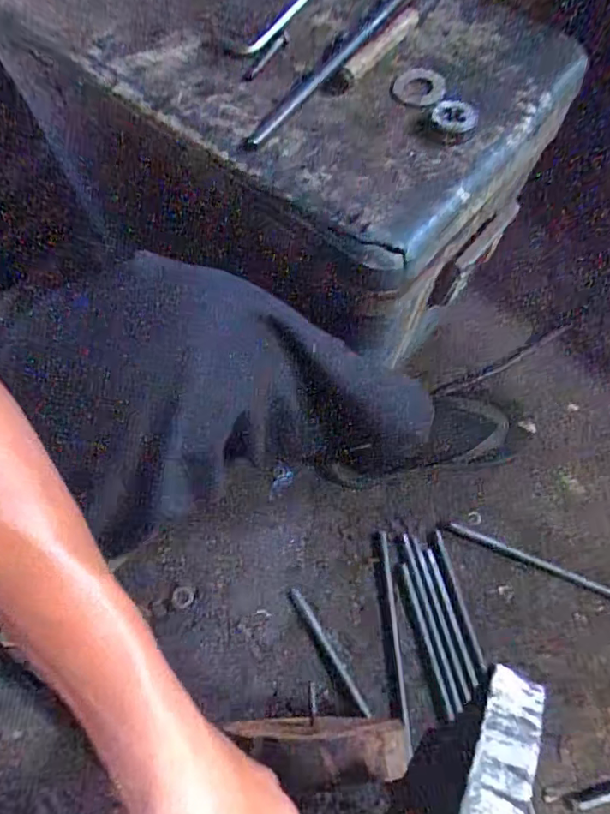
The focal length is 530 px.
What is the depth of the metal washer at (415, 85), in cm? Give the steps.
Endpoints: (390, 87), (445, 87)
Real size ~ 4.6 cm
Size in pixels = 445 - 390 = 55 px
Depth = focal length * real size / size in pixels = 530 * 4.6 / 55 = 44.3 cm
